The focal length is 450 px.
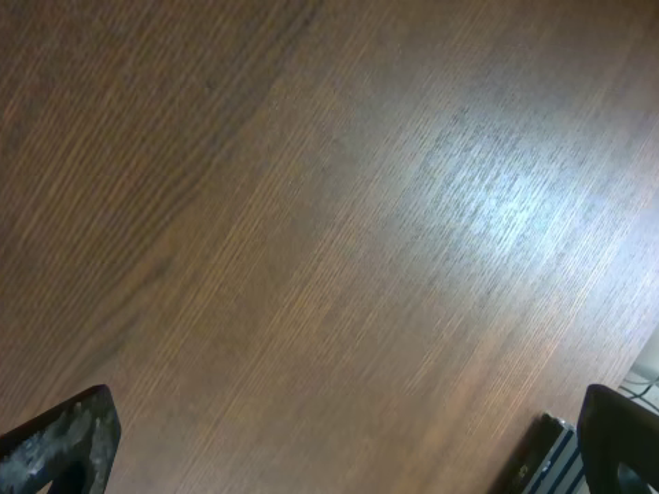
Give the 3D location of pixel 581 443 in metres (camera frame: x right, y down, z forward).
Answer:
(0.049, 0.038, 0.084)

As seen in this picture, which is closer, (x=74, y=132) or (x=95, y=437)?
(x=95, y=437)

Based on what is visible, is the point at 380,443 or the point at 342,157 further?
the point at 380,443

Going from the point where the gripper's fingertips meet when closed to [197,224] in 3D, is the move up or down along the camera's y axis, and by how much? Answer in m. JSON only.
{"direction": "up", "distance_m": 0.047}

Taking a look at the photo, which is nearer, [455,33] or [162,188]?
[162,188]

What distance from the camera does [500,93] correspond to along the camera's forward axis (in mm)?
280

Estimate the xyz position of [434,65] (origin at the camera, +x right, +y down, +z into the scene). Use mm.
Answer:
(64, -110, 264)

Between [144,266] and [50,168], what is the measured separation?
0.217ft

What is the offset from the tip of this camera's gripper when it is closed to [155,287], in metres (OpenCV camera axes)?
(-0.101, -0.012, 0.157)

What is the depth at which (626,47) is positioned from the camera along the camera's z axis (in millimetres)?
298

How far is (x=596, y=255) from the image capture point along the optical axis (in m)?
0.34

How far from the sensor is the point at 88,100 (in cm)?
22.2

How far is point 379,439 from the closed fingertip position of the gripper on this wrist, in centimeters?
25.1

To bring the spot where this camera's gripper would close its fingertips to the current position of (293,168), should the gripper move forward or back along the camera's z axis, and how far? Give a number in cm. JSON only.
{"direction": "forward", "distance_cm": 16.2}

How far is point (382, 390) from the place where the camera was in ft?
1.02

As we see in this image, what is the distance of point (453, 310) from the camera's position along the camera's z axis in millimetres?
311

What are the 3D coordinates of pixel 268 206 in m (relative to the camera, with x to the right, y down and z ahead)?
(-0.035, -0.023, 0.258)

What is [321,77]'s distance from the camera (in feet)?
0.82

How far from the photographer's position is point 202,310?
0.26 metres

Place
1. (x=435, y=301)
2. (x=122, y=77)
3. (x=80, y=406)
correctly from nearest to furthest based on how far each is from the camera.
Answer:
(x=80, y=406) < (x=122, y=77) < (x=435, y=301)

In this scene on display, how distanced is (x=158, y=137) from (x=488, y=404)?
0.975 feet

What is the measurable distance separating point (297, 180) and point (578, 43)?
0.692 feet

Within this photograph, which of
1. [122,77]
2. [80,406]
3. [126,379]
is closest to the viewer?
[80,406]

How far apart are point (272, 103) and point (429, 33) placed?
0.336 ft

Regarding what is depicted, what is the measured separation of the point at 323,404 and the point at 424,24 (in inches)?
9.75

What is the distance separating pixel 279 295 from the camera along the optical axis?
273 millimetres

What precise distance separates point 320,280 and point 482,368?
0.15 meters
